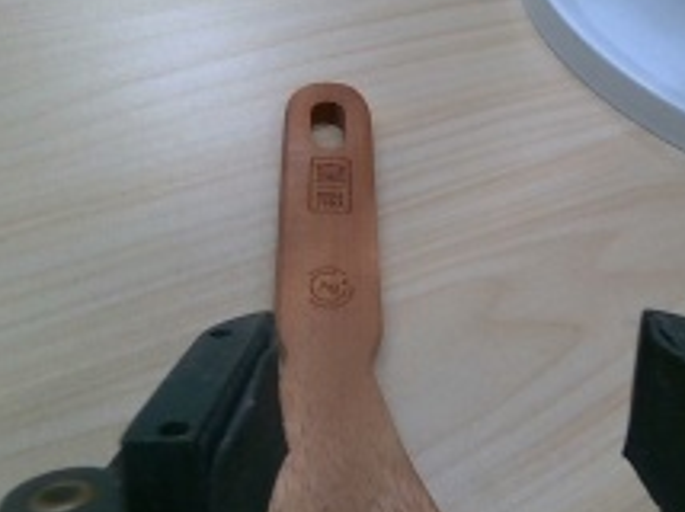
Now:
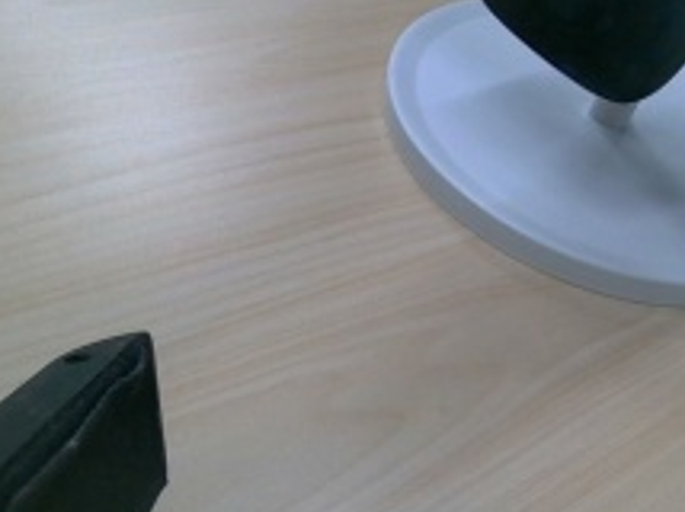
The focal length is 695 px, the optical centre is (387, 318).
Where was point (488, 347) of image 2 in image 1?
[670, 251]
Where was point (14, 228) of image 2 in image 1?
[122, 114]
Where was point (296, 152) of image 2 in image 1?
[426, 34]
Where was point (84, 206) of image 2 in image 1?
[197, 91]
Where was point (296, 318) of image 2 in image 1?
[446, 215]
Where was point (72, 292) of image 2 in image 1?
[191, 184]
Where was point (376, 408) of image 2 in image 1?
[549, 317]
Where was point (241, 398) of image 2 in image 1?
[393, 304]
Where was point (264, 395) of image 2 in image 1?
[418, 300]
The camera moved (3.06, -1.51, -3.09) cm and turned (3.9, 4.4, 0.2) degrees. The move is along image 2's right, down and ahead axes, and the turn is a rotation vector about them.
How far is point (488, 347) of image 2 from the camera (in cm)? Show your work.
Same point in image 1: (670, 251)
Lens distortion: small
Corrected for the turn = (670, 251) rotated by (-3.9, -4.4, -0.2) degrees = (608, 299)
Shift in x = 608 − 488 = 120 px
Pixels from centre = 608 − 387 = 221 px
Depth = (focal length × move right − pixels from centre × move ahead) / shift = (695 × 3.06 − 221 × (-3.09)) / 120 = (2126.7 − (-682.89)) / 120 = 2809.59 / 120 = 23.4 cm
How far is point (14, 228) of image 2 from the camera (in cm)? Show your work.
Same point in image 1: (122, 114)
Lens distortion: small
Corrected for the turn = (122, 114) rotated by (-3.9, -4.4, -0.2) degrees = (64, 160)
Shift in y = 160 − 228 = -68 px
Pixels from centre = 160 − 318 = -158 px
Depth = (focal length × move down − pixels from centre × move ahead) / shift = (695 × (-1.51) − (-158) × (-3.09)) / (-68) = (-1049.45 − 488.22) / (-68) = -1537.67 / (-68) = 22.6 cm
